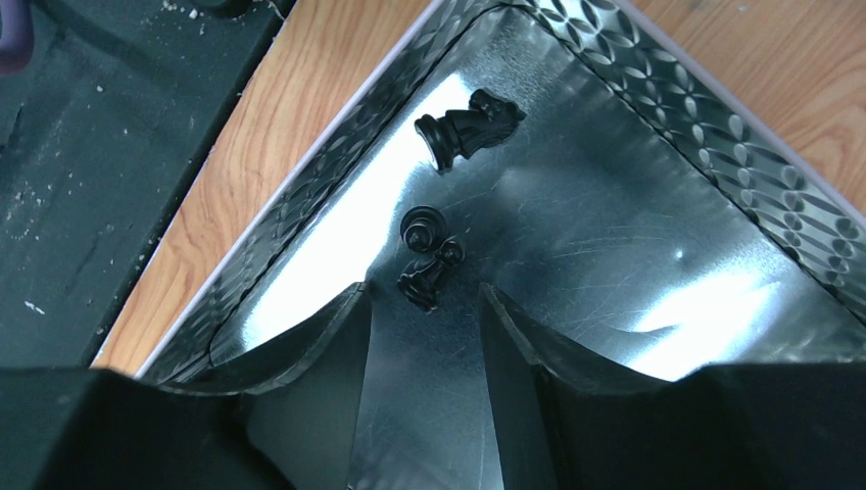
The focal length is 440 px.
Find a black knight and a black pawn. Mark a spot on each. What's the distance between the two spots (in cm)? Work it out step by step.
Black knight: pixel (470, 128), depth ≈ 13.4 cm
Black pawn: pixel (421, 225), depth ≈ 14.6 cm
Difference across the image ≈ 3.3 cm
Depth difference = 14.6 - 13.4 = 1.2 cm
Distance = sqrt(difference across the image^2 + depth difference^2) = sqrt(3.3^2 + 1.2^2) = 3.5 cm
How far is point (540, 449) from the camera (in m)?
0.075
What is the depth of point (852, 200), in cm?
13.9
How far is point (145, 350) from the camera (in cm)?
17.6
